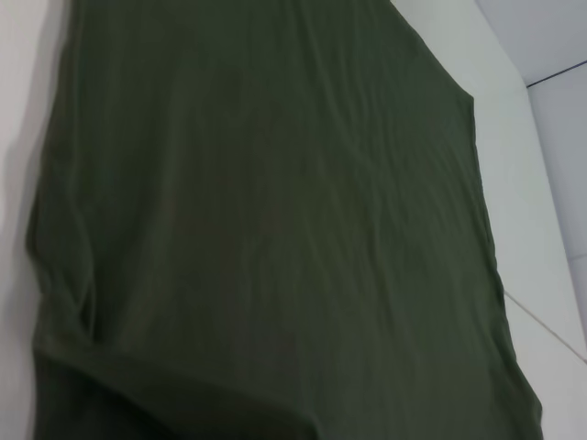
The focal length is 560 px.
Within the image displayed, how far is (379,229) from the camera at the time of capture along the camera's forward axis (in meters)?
0.42

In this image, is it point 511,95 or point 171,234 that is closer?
point 171,234

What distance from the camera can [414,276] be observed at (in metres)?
0.45

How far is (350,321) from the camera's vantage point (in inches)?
13.95

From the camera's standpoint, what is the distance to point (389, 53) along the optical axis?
55.2 cm

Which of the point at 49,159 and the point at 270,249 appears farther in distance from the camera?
the point at 270,249

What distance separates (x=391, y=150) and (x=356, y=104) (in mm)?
55

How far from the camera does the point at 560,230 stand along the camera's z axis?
98.6 centimetres

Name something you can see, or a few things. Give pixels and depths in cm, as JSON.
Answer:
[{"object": "shirt", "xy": [276, 230], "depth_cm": 32.1}]

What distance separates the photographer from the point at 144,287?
22.9 cm

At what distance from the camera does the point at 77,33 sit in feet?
0.82

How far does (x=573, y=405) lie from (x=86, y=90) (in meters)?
0.72

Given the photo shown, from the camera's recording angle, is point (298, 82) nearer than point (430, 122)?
Yes

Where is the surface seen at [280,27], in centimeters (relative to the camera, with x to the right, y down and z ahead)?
(-0.5, -13.8, 39.5)

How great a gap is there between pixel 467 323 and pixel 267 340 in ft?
0.91

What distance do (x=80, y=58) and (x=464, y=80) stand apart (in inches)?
24.66

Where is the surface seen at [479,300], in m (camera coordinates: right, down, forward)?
(0.185, 0.074, 0.543)

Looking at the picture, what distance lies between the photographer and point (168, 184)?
262 mm
